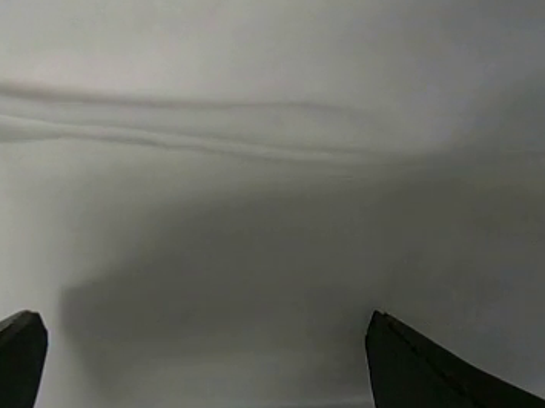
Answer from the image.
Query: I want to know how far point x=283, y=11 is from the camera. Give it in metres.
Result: ~0.130 m.
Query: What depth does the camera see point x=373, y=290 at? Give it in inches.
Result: ~5.8 in.
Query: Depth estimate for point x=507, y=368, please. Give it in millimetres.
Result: ~151 mm.
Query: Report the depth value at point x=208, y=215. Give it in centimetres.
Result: ~14.7 cm.
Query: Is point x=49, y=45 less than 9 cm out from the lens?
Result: No.
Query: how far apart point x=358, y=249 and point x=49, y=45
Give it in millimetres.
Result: ~86 mm.
